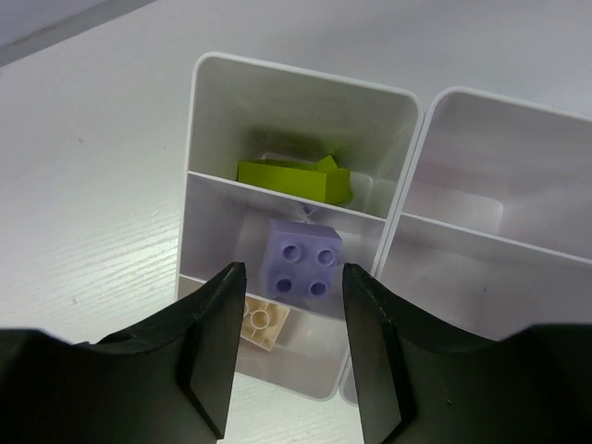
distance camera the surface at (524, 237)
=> Around 0.224m.
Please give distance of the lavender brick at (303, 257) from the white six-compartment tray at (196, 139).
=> About 0.073m.
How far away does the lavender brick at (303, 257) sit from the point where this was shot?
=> The depth is 0.170m.
